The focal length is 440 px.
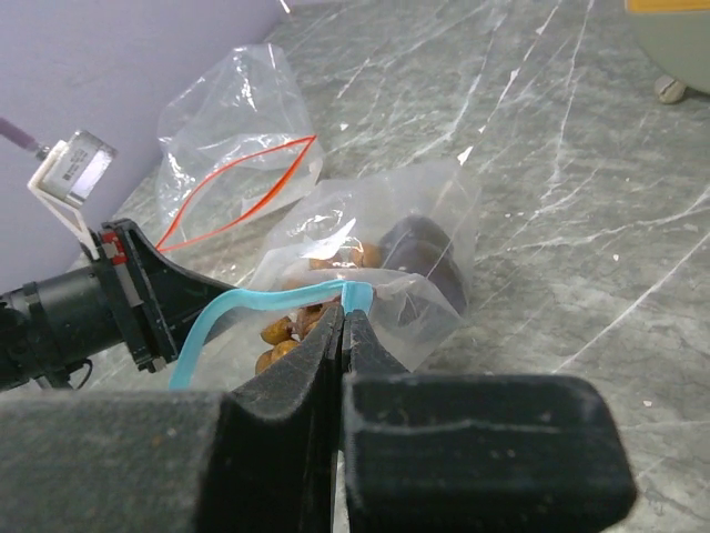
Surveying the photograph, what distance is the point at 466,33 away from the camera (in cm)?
54.6

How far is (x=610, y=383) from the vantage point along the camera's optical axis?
0.284 m

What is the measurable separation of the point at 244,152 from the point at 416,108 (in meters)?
0.209

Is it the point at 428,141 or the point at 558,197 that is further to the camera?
the point at 428,141

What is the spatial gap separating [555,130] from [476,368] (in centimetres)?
24.1

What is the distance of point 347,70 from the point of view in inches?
24.15

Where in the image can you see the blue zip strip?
(354,300)

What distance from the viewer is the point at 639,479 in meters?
0.253

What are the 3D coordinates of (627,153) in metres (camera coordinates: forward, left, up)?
(0.367, -0.224, 0.093)

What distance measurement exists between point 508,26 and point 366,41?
0.683 ft

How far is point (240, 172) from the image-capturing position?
0.516 meters

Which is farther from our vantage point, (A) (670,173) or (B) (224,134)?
(B) (224,134)

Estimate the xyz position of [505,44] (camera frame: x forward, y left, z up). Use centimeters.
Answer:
(50.4, -16.5, 25.4)

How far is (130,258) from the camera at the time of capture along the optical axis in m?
0.269

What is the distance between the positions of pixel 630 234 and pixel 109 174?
0.712 m

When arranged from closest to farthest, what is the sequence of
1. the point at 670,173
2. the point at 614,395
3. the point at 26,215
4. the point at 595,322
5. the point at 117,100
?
1. the point at 614,395
2. the point at 595,322
3. the point at 670,173
4. the point at 26,215
5. the point at 117,100

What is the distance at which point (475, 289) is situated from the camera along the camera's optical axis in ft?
1.180

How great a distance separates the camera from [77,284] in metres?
0.265
